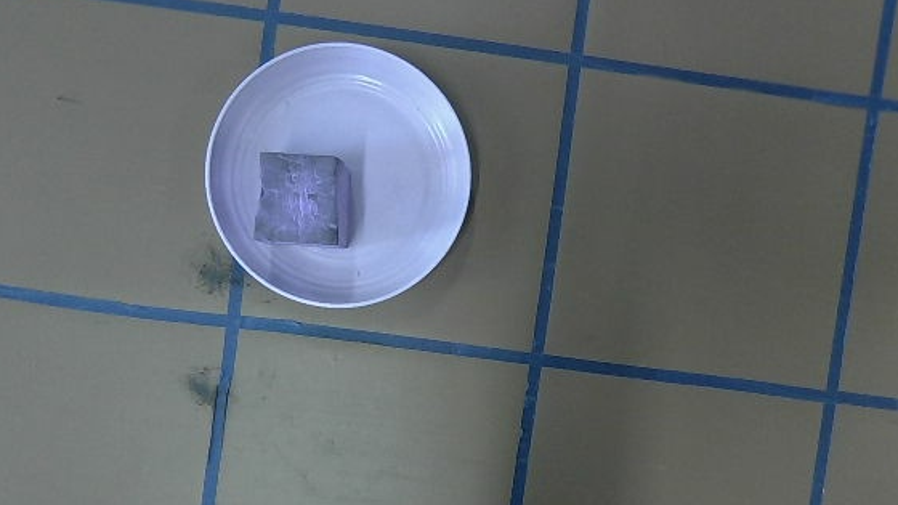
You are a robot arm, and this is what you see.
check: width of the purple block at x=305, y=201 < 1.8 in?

No

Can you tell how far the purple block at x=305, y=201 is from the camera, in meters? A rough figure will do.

0.52 m

